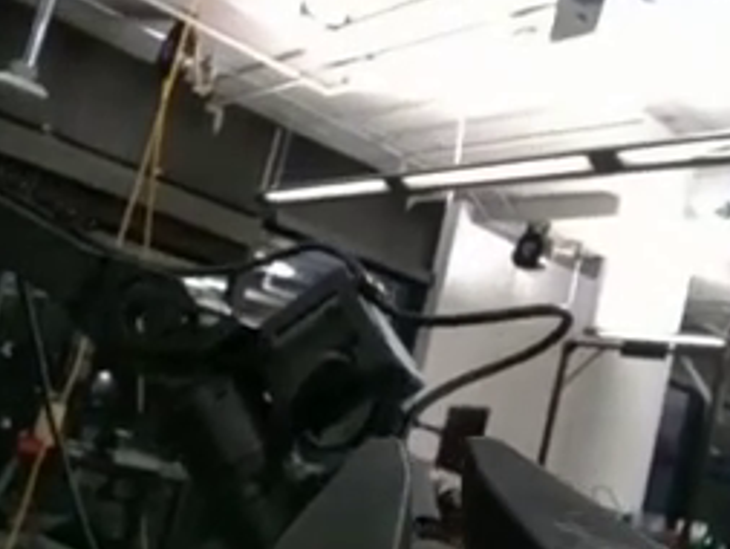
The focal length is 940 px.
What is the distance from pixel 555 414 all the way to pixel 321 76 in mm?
2082

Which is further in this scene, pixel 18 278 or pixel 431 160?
pixel 431 160

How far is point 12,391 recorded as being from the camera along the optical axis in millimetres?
4323

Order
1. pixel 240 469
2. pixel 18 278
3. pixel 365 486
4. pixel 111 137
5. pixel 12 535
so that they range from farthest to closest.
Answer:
pixel 111 137, pixel 12 535, pixel 18 278, pixel 240 469, pixel 365 486

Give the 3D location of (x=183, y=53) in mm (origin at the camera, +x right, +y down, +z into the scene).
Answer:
(-926, -1119, 4858)

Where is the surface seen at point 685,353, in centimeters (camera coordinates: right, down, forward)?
(170.8, 42.6, 500.1)

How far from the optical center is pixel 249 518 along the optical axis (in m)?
0.450

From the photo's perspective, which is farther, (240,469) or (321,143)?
(321,143)

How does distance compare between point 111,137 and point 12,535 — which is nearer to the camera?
point 12,535

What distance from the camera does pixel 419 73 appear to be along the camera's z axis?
4355 millimetres

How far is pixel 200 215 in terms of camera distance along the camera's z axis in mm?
5039

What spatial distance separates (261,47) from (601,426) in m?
2.576

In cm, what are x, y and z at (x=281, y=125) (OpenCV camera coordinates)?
(-46.3, -81.6, 526.4)

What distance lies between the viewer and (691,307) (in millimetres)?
5129

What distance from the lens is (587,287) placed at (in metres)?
5.155

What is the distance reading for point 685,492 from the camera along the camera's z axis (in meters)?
4.869

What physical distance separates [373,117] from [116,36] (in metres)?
1.359

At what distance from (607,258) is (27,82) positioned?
3.114 meters

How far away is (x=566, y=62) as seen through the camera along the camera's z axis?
387.7 centimetres

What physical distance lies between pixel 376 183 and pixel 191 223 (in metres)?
1.000

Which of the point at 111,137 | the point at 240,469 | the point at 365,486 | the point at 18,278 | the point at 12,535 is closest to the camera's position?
the point at 365,486

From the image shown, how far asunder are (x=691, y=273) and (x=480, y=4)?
2.087 m

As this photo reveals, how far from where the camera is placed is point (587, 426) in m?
4.916
